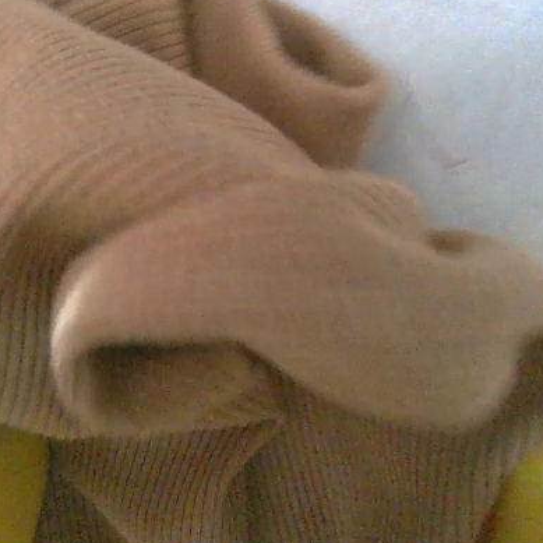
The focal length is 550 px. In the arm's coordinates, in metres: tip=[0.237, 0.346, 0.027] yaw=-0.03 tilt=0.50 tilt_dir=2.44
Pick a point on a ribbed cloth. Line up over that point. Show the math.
Ribbed cloth: pixel (90, 228)
Going straight down, the gripper lands at: (239, 436)
Gap right in the image ≈ -0.006 m
Gap up in the image ≈ 0.040 m
Image right, in the arm's axes = (cos(yaw), sin(yaw)) = (cos(-0.03), sin(-0.03)) = (1.000, -0.030)
Image up, in the arm's axes = (-sin(yaw), cos(yaw)) = (0.030, 1.000)
Move = gap right × image right + gap up × image up = -0.006 × (1.000, -0.030) + 0.040 × (0.030, 1.000) = (-0.005, 0.040) m
Goal = tip + move = (0.237, 0.346) + (-0.005, 0.040) = (0.232, 0.386) m
Distance to move = √((-0.005)² + 0.040²) = 0.040 m
Lined up before the move (within 0.02 m)? 0.040 ≥ 0.02, so no
